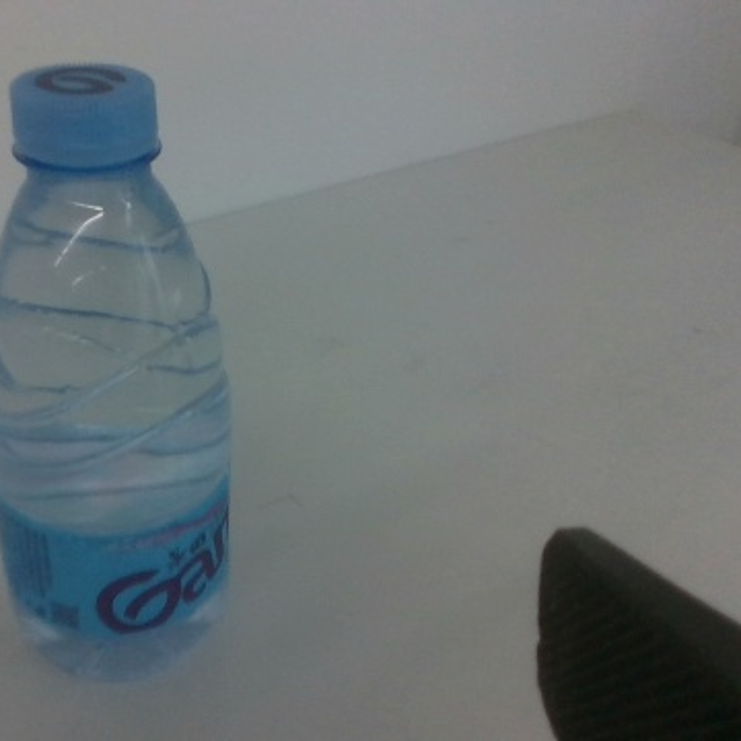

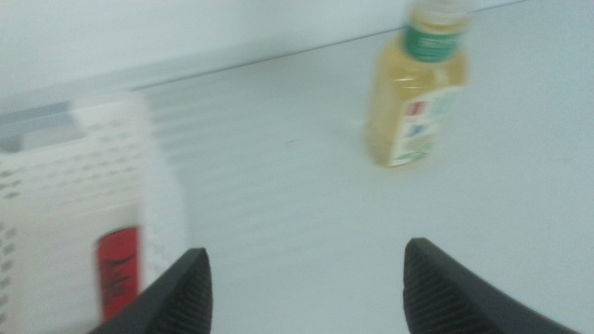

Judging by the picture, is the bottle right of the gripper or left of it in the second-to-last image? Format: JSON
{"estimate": "left"}
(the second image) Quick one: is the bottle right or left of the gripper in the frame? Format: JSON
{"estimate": "right"}
